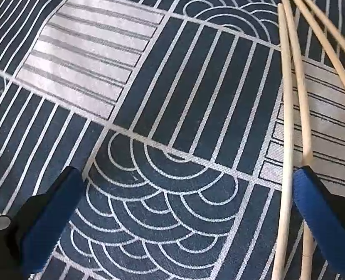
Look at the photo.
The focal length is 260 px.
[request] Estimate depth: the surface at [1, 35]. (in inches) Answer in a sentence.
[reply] The surface at [1, 35] has a depth from the camera of 5.6 inches.
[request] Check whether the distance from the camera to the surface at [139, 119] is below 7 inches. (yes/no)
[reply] Yes
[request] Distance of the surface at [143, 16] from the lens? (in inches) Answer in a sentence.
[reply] Seen from the camera, the surface at [143, 16] lies at a depth of 5.5 inches.
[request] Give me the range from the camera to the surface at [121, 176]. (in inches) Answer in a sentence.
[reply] Seen from the camera, the surface at [121, 176] lies at a depth of 4.7 inches.
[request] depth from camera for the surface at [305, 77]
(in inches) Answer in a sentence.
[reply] Measured from the camera, the surface at [305, 77] is 4.9 inches away.
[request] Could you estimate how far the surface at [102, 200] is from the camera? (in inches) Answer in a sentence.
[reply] The camera is separated from the surface at [102, 200] by 4.6 inches.
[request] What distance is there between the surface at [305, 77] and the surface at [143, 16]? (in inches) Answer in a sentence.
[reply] Going straight from the surface at [305, 77] to the surface at [143, 16] covers 4.0 inches.
